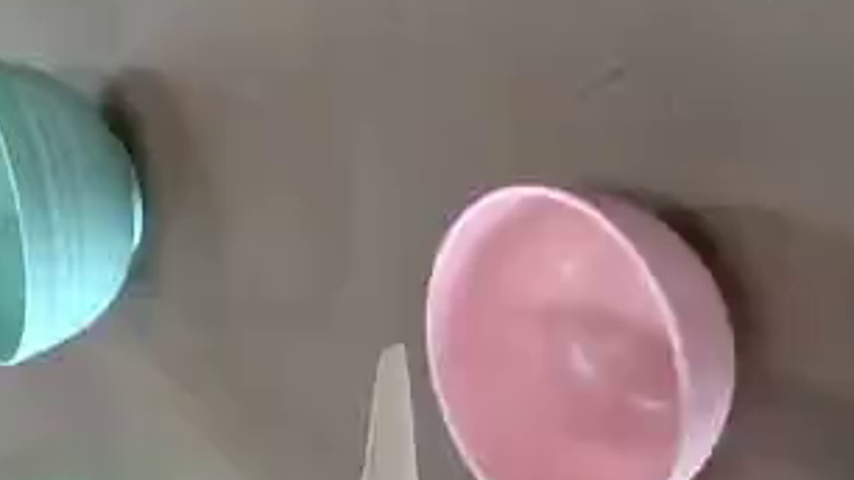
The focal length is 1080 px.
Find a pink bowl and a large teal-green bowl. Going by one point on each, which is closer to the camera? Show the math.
Pink bowl: at (579, 327), depth ≈ 40.1 cm
Large teal-green bowl: at (34, 191), depth ≈ 60.6 cm
Compare the depths: 40.1 < 60.6
Answer: pink bowl
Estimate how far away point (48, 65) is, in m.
0.784
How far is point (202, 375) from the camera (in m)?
0.694
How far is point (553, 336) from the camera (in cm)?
40.5
